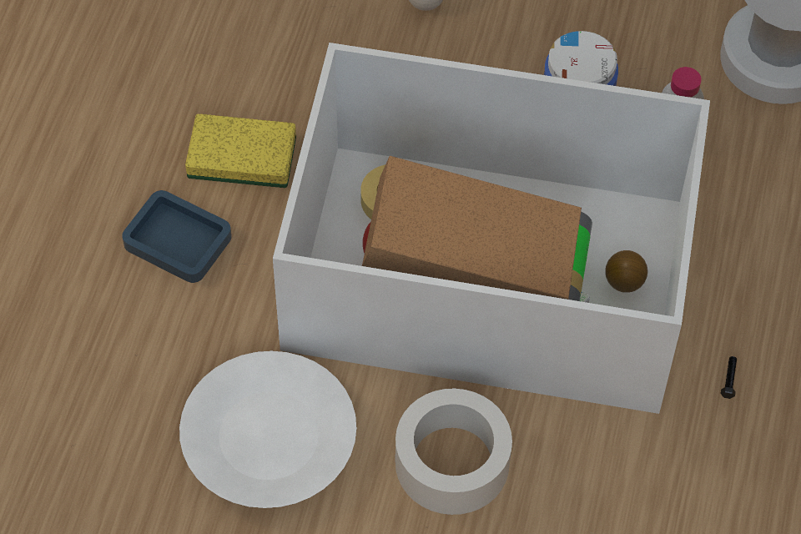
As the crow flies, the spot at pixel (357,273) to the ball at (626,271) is 0.3 m.
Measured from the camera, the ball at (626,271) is 2.0 m away.
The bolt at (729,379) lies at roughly 2.0 m from the camera.
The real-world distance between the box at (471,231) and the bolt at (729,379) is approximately 0.3 m.
